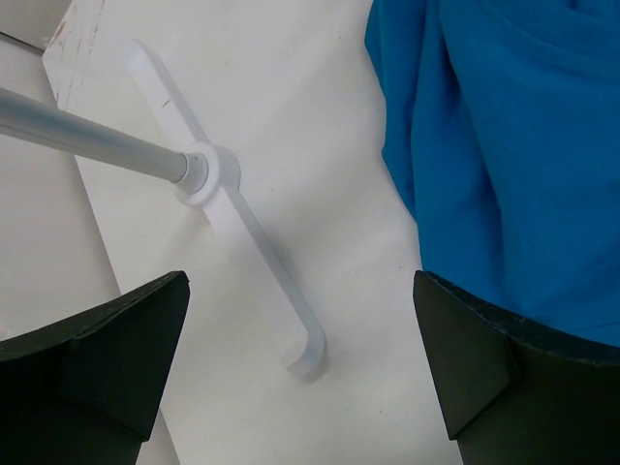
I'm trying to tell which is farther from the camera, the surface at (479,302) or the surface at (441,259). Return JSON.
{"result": "surface at (441,259)"}
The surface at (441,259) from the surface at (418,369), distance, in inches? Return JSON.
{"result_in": 2.8}
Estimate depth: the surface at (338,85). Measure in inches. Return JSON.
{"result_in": 11.1}
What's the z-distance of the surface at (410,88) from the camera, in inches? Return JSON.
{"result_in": 9.3}
